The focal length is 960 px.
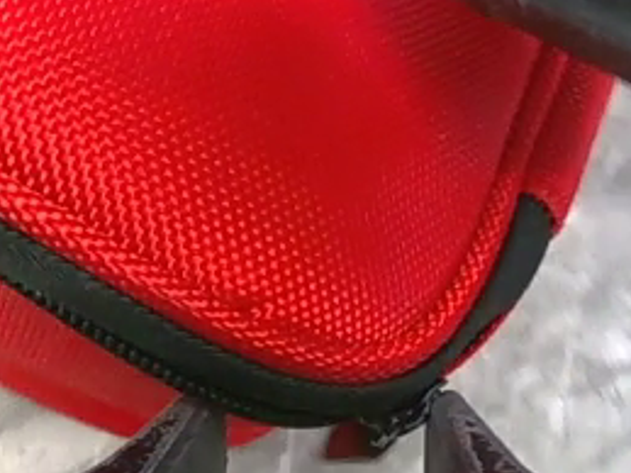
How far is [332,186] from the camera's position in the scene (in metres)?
0.133

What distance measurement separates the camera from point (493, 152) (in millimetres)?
149

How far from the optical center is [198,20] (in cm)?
13.0

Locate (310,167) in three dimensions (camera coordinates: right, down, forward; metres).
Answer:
(0.000, -0.009, 0.132)

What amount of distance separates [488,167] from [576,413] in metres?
0.124

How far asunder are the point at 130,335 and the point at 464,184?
5.6 centimetres

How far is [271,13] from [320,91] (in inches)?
0.50

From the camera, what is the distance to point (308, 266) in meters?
0.127

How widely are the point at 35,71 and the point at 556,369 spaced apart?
0.175m

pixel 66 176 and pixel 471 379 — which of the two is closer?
pixel 66 176

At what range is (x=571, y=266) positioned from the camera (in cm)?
26.1

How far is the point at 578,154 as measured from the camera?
0.542 ft

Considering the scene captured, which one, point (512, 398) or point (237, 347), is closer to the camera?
point (237, 347)

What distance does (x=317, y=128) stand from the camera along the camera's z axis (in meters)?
0.135

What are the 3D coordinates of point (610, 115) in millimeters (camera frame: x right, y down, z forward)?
(88, -36, 282)

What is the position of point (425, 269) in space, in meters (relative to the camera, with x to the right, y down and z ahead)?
(0.016, 0.005, 0.136)

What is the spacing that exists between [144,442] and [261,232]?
0.030 metres

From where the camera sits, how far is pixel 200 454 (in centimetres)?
12.3

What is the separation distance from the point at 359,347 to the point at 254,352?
0.015 metres

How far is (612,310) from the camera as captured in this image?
0.262m
